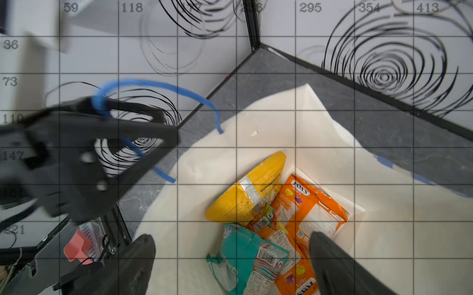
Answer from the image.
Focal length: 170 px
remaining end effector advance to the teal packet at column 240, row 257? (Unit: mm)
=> 121 millimeters
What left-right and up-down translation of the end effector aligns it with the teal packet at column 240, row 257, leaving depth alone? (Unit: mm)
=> right: 19 millimeters, down: 218 millimeters
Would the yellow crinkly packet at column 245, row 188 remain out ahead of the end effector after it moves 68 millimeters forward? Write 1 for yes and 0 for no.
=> 1
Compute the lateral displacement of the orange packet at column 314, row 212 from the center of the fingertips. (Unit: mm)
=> right: 174 millimeters
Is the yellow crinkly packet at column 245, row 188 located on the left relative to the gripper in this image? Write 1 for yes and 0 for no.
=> 0
